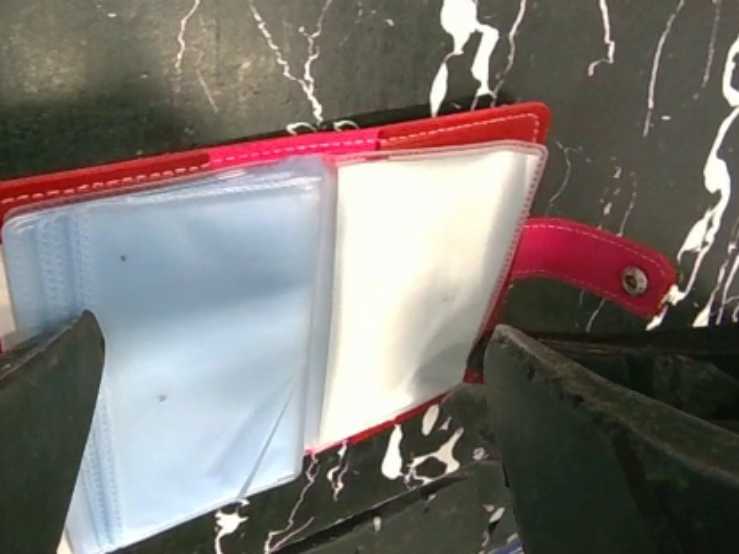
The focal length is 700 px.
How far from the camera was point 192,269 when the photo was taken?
15.0 centimetres

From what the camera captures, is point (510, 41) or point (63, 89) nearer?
point (63, 89)

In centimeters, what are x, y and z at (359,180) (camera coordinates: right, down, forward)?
(-0.3, -2.3, 16.7)

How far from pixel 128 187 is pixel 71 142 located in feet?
0.05

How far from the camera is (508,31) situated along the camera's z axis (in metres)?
0.19

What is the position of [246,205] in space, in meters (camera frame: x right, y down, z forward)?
(-0.027, -0.016, 0.150)

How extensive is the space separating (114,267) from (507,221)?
0.370 ft

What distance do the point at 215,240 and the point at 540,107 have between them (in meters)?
0.11

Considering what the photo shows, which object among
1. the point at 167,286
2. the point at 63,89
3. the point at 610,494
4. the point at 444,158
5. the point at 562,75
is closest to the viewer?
the point at 610,494

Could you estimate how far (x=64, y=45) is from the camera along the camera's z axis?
0.12 metres

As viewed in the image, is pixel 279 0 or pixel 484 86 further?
pixel 484 86

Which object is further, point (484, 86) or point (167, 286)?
point (484, 86)

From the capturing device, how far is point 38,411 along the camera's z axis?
11.1cm

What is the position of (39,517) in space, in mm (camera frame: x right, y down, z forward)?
(-55, 41, 113)

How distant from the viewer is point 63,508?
0.12m

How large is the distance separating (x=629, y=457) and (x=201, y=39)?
109mm

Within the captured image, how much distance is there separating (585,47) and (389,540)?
0.19m

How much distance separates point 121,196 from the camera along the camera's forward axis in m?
0.14

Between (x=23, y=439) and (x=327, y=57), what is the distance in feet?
0.34

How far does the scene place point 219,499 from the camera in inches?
7.36

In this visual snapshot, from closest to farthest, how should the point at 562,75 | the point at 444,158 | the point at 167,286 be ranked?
the point at 167,286 → the point at 444,158 → the point at 562,75

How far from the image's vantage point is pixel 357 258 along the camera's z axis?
7.00 inches

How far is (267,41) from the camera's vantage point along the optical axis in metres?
0.15
